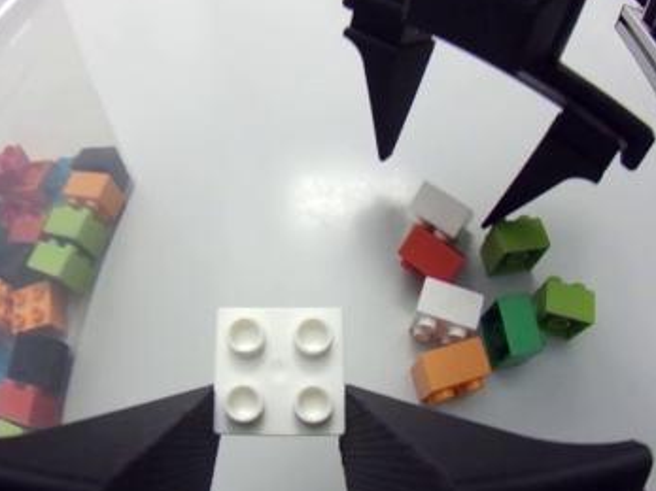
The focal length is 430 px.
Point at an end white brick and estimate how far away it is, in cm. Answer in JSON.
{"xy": [441, 204], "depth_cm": 21.9}
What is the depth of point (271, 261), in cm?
25.7
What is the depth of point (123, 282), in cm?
26.6
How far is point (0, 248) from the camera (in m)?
0.170
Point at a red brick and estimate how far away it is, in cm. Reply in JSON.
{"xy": [430, 253], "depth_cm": 20.9}
